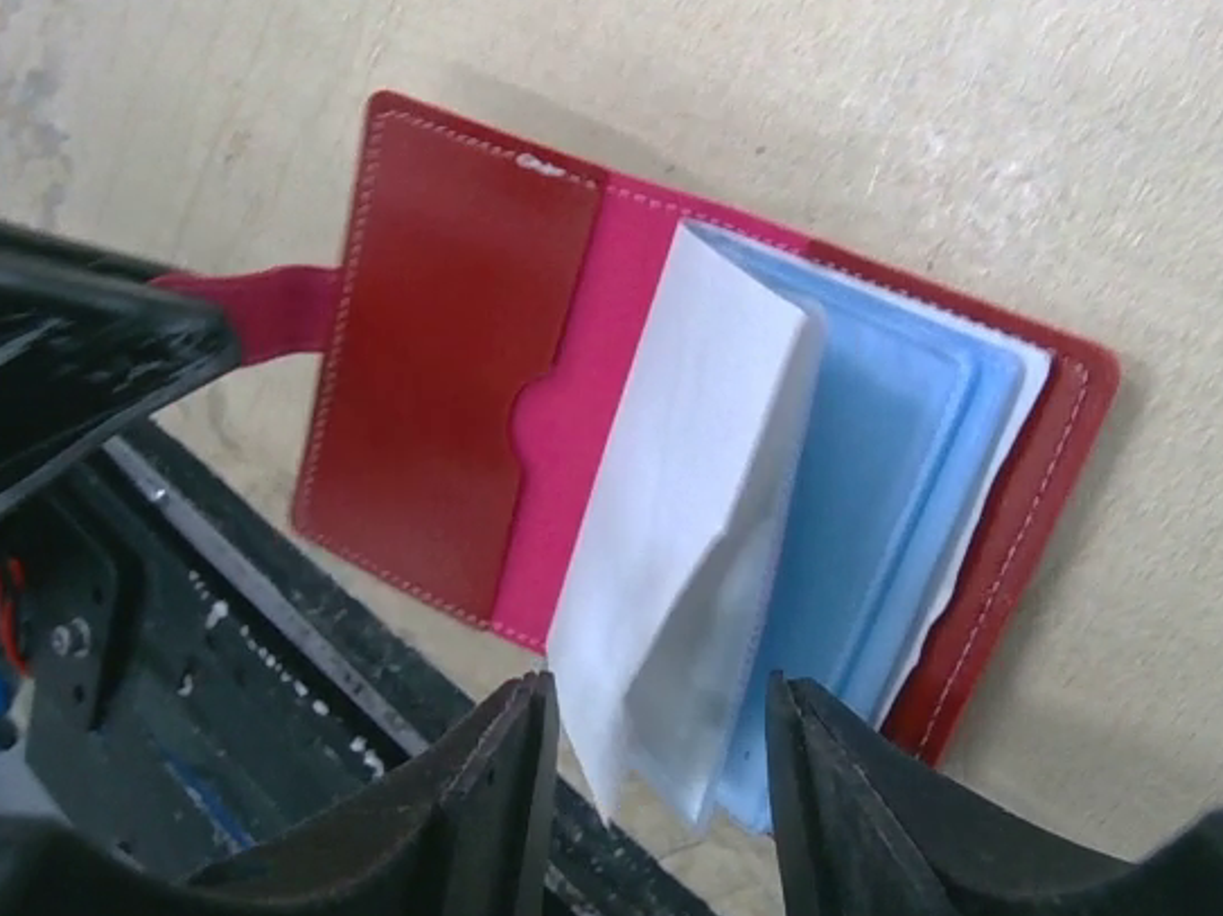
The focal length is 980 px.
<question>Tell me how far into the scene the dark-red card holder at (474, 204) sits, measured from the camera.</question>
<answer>0.191m</answer>
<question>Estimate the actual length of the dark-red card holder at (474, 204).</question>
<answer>0.100m</answer>
